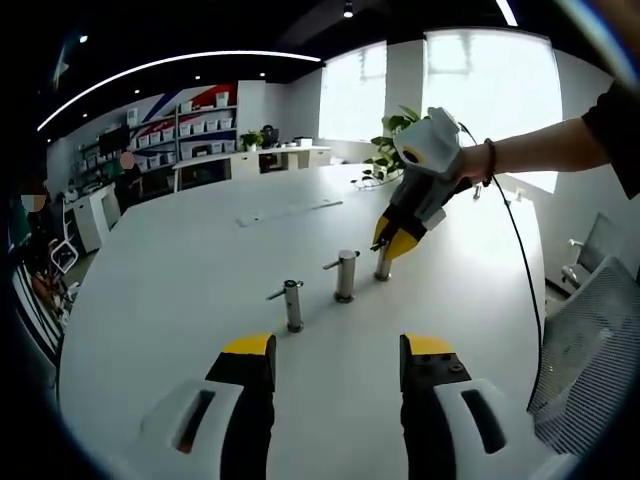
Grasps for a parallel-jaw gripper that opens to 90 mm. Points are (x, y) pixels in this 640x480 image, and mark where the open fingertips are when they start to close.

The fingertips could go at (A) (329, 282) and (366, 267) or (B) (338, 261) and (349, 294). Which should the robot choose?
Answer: B

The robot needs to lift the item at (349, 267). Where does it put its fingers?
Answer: [[327, 273], [359, 284]]

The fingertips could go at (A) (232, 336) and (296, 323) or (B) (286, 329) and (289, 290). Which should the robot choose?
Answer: B

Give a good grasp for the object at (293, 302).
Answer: [[258, 311], [318, 303]]

